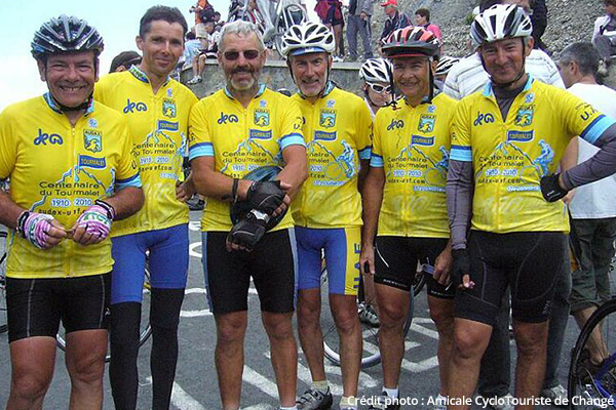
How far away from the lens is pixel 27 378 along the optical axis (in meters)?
2.83

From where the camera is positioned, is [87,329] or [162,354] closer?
[87,329]

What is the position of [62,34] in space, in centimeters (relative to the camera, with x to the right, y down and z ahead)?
(-123, -85, 296)

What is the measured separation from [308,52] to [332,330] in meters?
2.87

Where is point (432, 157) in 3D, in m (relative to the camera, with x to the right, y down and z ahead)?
(0.80, -0.31, 3.79)

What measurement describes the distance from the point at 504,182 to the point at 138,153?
2.14m

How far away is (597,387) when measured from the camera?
11.9 ft

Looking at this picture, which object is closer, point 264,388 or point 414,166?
point 414,166

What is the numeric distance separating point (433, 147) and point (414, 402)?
6.32 feet

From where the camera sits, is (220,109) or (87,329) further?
(220,109)

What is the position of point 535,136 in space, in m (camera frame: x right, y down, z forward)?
(1.24, -0.37, 3.24)

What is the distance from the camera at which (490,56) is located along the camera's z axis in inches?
132

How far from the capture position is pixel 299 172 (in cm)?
363

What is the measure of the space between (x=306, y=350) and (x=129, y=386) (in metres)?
1.26

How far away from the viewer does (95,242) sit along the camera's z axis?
2.93 metres

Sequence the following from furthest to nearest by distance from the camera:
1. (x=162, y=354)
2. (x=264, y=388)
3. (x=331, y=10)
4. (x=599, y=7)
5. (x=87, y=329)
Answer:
(x=599, y=7) > (x=331, y=10) > (x=264, y=388) > (x=162, y=354) > (x=87, y=329)

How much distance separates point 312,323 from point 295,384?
47 cm

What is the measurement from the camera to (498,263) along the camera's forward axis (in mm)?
3324

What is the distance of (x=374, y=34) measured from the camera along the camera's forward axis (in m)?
33.2

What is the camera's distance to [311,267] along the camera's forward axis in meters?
4.11

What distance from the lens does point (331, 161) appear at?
4.05 meters

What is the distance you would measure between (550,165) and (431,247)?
917 mm

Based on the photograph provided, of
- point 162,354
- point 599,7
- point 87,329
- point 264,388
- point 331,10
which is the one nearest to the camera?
point 87,329
